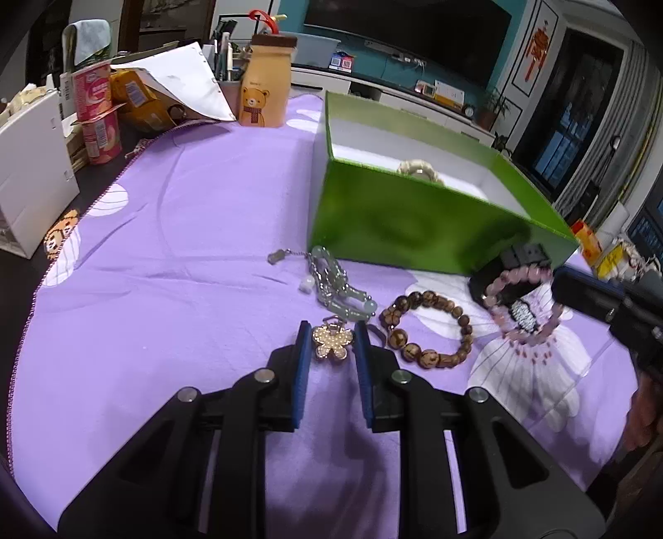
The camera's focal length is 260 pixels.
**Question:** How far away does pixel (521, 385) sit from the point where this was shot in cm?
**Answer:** About 13.9 cm

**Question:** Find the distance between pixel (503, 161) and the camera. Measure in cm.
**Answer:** About 29.5 cm

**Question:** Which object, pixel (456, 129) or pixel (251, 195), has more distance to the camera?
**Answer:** Pixel (456, 129)

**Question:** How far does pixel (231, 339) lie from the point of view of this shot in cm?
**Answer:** About 12.3 cm

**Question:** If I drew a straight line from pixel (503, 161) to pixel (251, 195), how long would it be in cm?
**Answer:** About 35.0 cm

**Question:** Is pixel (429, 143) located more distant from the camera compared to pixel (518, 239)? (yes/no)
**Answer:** Yes

